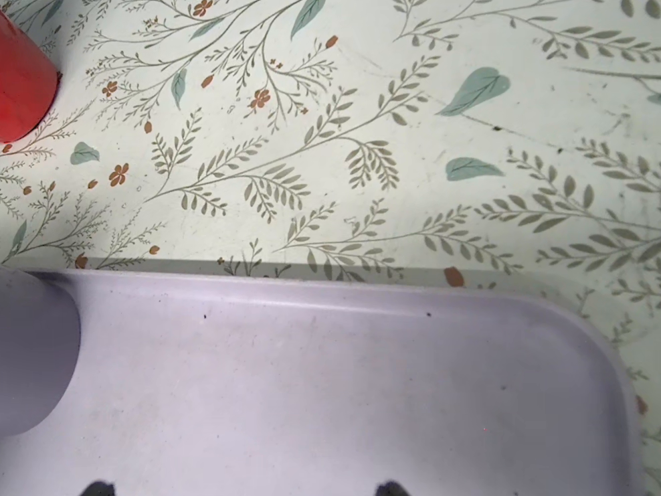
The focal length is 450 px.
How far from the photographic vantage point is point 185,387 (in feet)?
0.697

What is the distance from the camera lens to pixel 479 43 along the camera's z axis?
239 mm

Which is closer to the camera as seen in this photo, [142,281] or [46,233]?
[142,281]

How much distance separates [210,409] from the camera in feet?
0.672

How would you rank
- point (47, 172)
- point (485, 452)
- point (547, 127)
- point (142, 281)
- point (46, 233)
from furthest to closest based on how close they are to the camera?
point (47, 172) → point (46, 233) → point (142, 281) → point (547, 127) → point (485, 452)

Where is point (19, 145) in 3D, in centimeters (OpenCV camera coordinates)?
(-25.9, -8.0, 33.4)

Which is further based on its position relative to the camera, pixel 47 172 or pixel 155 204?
pixel 47 172

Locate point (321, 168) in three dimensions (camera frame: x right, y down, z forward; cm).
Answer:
(-0.7, -3.9, 24.0)

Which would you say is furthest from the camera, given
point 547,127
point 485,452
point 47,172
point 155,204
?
point 47,172

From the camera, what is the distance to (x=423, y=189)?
0.219 metres

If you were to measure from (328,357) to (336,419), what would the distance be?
24mm

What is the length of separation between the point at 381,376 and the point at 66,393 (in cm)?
17.4

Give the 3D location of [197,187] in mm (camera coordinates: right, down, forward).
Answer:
(-81, -34, 260)

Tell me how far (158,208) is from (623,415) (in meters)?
0.233

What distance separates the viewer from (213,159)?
10.39 inches

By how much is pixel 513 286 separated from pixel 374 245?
0.189 feet

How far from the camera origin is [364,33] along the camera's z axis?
0.263 metres

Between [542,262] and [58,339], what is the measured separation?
23.9 centimetres

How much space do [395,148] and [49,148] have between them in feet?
0.870

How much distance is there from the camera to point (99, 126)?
308mm

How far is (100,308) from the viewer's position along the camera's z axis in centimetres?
24.4

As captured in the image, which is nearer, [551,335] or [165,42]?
[551,335]

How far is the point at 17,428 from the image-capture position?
0.224 meters
